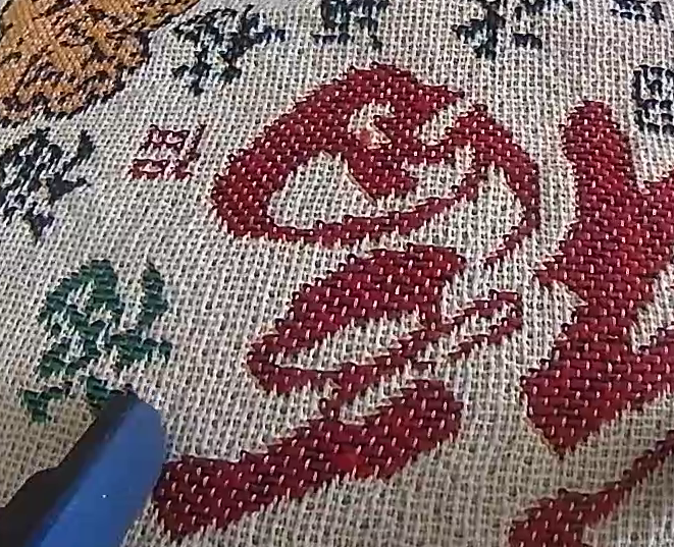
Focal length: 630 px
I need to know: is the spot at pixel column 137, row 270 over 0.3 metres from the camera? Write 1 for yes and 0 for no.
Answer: 0
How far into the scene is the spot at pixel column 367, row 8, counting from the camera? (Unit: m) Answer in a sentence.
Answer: It's about 0.157 metres away.
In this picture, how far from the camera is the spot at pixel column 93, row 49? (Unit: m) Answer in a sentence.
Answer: I'd say 0.175 metres.
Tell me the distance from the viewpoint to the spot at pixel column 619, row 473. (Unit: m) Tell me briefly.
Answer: 0.100 metres from the camera.
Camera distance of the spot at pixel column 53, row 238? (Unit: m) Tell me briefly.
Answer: 0.142 metres from the camera.
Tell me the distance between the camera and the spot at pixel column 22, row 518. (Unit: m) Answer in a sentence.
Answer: The camera is 0.075 metres from the spot at pixel column 22, row 518.
